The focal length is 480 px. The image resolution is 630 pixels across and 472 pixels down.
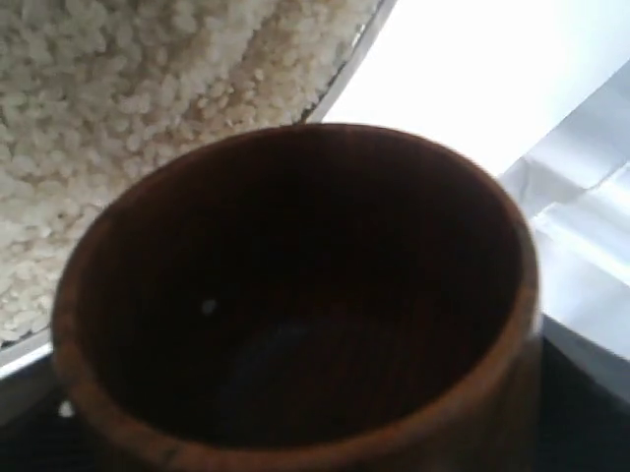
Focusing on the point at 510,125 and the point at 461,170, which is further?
the point at 510,125

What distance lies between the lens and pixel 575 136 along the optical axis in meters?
0.735

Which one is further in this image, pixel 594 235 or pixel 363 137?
pixel 594 235

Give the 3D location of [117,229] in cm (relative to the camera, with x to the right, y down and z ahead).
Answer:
(-3.9, 0.2, 9.6)

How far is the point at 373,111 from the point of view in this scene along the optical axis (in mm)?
253

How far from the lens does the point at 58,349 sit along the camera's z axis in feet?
0.243

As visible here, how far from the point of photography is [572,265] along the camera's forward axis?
0.720 m

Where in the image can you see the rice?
(119, 109)

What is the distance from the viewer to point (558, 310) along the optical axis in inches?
27.63

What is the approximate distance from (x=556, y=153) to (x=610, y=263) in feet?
0.574

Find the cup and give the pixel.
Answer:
(296, 296)

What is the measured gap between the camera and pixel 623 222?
0.695 metres

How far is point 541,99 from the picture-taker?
430 millimetres

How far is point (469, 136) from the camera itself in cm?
37.4

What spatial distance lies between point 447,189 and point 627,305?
2.364 feet

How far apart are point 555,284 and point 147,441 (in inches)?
29.88

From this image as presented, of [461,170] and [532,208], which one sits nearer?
[461,170]

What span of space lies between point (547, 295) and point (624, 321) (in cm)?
9.9

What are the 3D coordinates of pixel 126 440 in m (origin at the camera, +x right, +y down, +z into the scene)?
(-0.024, 0.028, 0.062)
